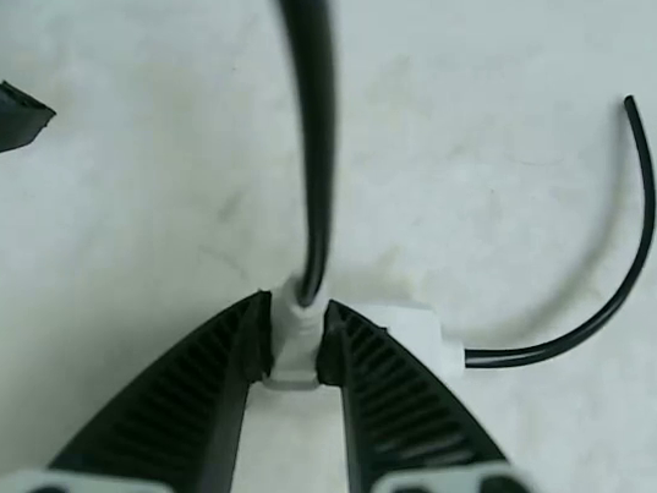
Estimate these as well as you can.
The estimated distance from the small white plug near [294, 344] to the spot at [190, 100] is 4.0 inches.
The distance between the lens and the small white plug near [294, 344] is 5.0 inches.
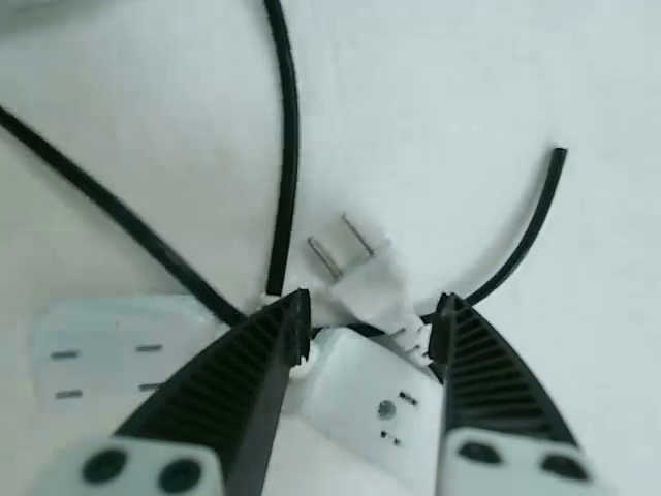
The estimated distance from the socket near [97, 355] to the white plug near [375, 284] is 3.7 inches.
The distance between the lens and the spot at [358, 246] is 5.9 inches.
